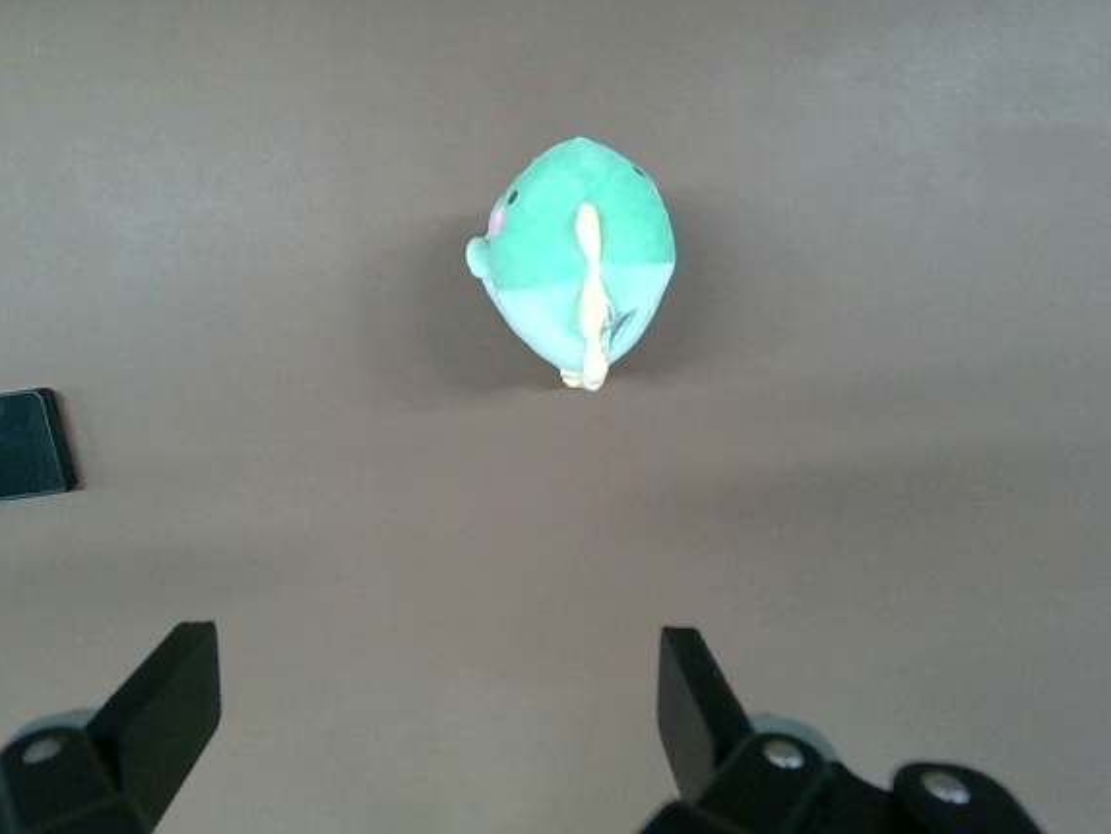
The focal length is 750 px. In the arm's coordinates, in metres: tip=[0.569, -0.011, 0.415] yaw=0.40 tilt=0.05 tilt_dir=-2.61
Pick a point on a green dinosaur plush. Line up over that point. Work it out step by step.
Green dinosaur plush: at (574, 256)
Where the gripper would land: (502, 382)
Gap right in the picture: about 0.044 m
Gap up in the picture: about 0.090 m
Picture right, in the arm's axes = (cos(yaw), sin(yaw)) = (cos(0.40), sin(0.40)) = (0.921, 0.389)
Picture up, in the arm's axes = (-sin(yaw), cos(yaw)) = (-0.389, 0.921)
Move = gap right * picture right + gap up * picture up = 0.044 * (0.921, 0.389) + 0.090 * (-0.389, 0.921) = (0.006, 0.100) m
New position = tip + move = (0.569, -0.011) + (0.006, 0.100) = (0.575, 0.089) m
Distance to move = sqrt(0.006^2 + 0.100^2) = 0.100 m
Lined up already (within 0.02 m)? 0.100 >= 0.02, so no
